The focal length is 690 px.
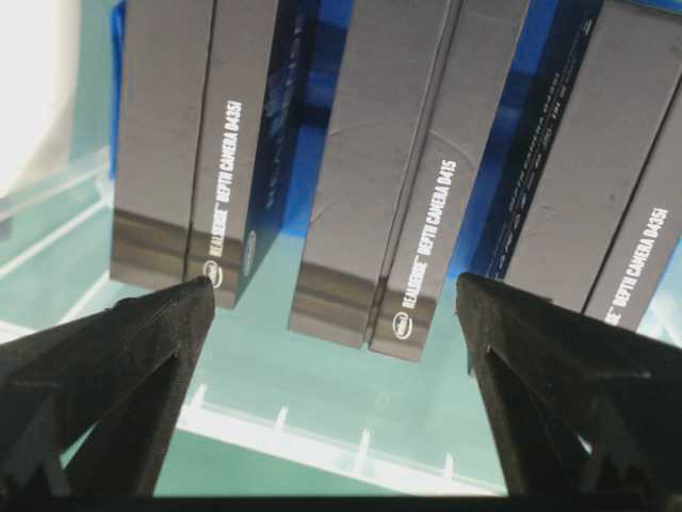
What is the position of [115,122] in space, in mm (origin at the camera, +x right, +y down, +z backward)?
(-105, -68, -328)

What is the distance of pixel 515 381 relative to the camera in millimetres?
130

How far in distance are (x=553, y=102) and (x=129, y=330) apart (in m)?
0.183

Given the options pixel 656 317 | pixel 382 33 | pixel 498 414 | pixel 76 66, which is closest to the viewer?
pixel 498 414

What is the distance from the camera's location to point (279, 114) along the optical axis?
0.277m

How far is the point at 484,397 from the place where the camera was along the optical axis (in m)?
0.136

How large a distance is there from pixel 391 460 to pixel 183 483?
277 millimetres

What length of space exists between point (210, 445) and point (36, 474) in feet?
1.289

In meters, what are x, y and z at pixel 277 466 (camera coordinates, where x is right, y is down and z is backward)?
(-0.039, 0.132, -0.456)

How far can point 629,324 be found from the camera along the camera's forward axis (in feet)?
0.818

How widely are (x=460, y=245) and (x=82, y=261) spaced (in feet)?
0.584

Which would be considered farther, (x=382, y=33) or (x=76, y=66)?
(x=76, y=66)

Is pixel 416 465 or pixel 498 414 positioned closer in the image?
pixel 498 414

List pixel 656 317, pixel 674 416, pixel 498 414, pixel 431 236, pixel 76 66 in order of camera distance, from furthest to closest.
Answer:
pixel 656 317
pixel 76 66
pixel 431 236
pixel 498 414
pixel 674 416

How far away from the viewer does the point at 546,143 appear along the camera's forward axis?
23.8 centimetres

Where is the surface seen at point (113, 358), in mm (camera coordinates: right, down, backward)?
(-32, 14, -100)

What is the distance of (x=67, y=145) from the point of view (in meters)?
0.302

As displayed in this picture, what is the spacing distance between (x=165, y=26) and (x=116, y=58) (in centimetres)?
8.0

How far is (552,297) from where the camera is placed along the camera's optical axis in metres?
0.249

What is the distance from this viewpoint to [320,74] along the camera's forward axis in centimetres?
32.5

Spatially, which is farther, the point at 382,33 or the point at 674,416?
the point at 382,33

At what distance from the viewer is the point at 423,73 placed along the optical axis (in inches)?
8.92

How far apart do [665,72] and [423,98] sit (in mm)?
75
